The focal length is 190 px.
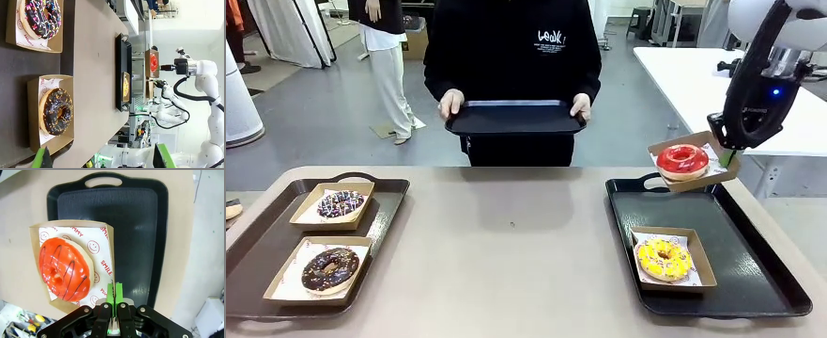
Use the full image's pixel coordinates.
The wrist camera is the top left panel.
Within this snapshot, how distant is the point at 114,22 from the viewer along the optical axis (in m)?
0.874

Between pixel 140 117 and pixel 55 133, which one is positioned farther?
pixel 140 117

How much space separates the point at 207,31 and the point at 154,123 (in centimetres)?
261.4

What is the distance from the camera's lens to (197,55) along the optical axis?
435.0 centimetres

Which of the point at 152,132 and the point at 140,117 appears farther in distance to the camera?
the point at 152,132

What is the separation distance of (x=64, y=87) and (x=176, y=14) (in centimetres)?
474.8

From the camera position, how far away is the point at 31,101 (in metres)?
0.303

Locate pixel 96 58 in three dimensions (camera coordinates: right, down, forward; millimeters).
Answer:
(-53, -87, 654)

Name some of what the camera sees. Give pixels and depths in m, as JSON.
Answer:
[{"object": "sprinkled purple donut", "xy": [42, 13], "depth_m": 0.290}, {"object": "dark chocolate donut", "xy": [57, 110], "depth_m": 0.347}]

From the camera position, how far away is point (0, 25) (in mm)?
249

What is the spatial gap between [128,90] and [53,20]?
2.463ft

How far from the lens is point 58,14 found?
333mm

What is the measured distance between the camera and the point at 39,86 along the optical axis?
29.2cm

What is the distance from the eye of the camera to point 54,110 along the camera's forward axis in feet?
1.125

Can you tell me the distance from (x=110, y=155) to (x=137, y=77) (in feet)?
6.623

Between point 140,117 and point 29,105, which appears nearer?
point 29,105

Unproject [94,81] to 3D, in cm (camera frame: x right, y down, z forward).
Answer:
(-5.7, -0.7, 63.9)

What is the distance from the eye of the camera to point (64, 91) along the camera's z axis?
0.382 meters
